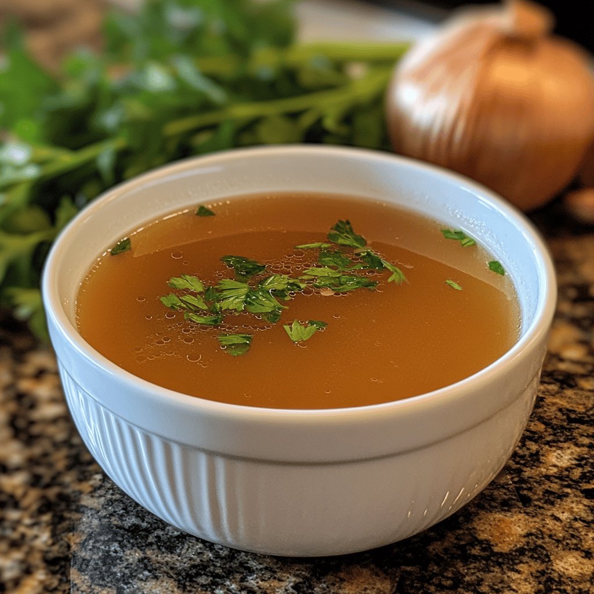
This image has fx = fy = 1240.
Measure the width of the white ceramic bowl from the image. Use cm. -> about 11.4 centimetres
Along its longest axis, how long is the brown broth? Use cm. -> about 12.0 centimetres
